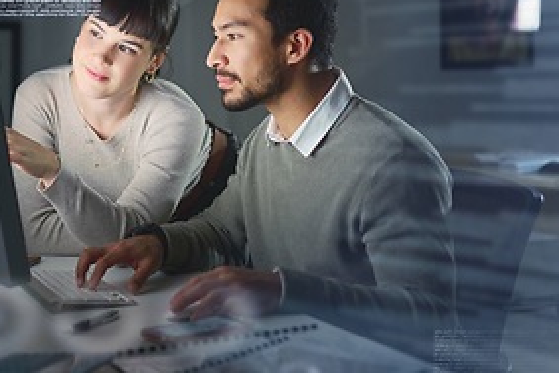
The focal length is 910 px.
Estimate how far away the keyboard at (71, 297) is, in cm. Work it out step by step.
Endpoints: (28, 292), (132, 297)
True size ≈ 18.0 cm
Apparent size = √((132 - 28)² + (297 - 292)²) = 104 px
Distance from the camera = focal length × true size / apparent size = 910 × 18.0 / 104 = 157.5 cm
